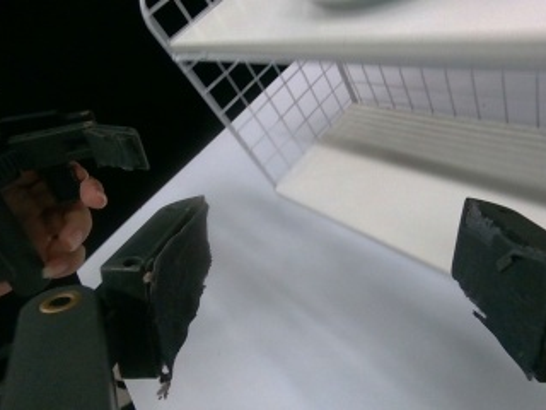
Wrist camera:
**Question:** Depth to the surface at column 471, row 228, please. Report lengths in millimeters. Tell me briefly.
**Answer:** Along the camera's viewing axis, the surface at column 471, row 228 is 89mm out.

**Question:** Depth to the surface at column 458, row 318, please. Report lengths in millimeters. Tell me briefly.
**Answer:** Along the camera's viewing axis, the surface at column 458, row 318 is 252mm out.

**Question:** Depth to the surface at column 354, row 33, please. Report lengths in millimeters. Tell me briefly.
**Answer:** Along the camera's viewing axis, the surface at column 354, row 33 is 159mm out.

